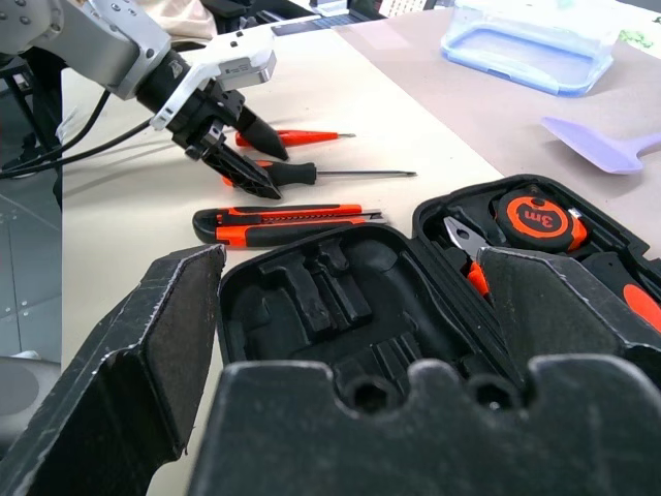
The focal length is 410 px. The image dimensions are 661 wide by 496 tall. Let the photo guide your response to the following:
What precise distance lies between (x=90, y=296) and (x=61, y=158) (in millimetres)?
200

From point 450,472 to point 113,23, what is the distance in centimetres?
33.4

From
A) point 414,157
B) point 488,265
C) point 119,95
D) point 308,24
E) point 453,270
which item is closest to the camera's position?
point 488,265

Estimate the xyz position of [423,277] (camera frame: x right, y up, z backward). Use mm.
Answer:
(65, -21, -271)

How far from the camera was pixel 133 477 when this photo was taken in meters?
0.061

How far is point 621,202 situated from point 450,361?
9.17 inches

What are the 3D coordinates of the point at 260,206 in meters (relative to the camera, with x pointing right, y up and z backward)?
(-0.056, 0.035, -0.356)

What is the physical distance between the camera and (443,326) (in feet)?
0.816

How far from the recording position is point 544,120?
15.88 inches

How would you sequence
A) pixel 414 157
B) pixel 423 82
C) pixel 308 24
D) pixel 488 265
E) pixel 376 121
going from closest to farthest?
pixel 488 265 → pixel 414 157 → pixel 376 121 → pixel 423 82 → pixel 308 24

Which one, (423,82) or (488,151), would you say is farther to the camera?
(423,82)

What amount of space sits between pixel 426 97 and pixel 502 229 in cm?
24.5

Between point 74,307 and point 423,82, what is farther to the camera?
point 423,82

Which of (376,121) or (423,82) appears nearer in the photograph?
(376,121)

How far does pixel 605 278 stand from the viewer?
0.863ft

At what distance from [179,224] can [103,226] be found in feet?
0.212

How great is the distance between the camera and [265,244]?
31.7 cm

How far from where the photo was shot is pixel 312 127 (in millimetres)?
441

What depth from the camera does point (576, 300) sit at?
66 mm

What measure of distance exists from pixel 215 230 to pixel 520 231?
8.96 inches

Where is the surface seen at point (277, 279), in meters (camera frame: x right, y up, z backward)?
(-0.033, -0.023, -0.284)

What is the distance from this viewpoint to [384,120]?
44.9 centimetres

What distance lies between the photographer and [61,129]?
1.460ft
